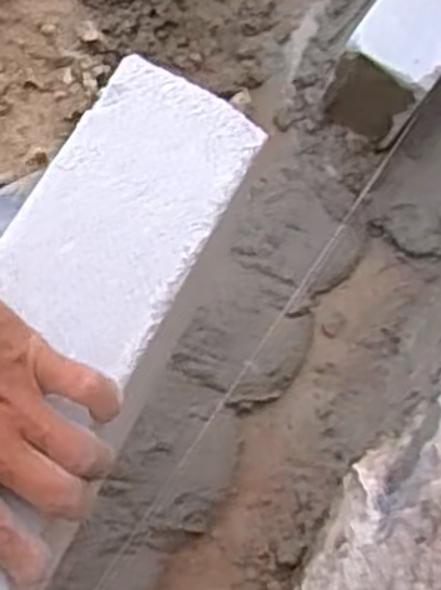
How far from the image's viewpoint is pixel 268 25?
1.07 m

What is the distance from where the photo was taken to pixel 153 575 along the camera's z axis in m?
0.95

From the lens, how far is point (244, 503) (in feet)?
3.21

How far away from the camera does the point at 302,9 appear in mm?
1075

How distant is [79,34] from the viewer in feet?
3.18

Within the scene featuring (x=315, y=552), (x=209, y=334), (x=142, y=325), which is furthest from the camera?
(x=209, y=334)

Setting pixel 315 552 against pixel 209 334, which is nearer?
pixel 315 552

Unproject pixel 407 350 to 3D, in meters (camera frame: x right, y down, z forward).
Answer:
(0.204, 0.056, 0.988)

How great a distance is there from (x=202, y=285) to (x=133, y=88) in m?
0.51

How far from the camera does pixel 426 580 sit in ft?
2.19

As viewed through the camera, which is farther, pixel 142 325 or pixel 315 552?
pixel 315 552

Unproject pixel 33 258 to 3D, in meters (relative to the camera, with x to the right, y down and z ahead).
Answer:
(-0.100, -0.020, 0.463)

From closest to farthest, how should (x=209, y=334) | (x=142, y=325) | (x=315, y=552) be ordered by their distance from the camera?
(x=142, y=325), (x=315, y=552), (x=209, y=334)

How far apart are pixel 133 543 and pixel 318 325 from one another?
302 millimetres

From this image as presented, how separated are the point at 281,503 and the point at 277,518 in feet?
0.05

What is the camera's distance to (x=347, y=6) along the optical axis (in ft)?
3.45

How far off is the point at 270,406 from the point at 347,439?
9.1 cm

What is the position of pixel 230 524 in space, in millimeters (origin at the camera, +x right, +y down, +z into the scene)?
(9, 234, 977)

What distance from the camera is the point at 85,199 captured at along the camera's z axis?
0.48m

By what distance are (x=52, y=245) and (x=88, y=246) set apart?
0.02 meters

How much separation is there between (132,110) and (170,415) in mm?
538

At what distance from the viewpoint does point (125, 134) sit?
48.8 centimetres
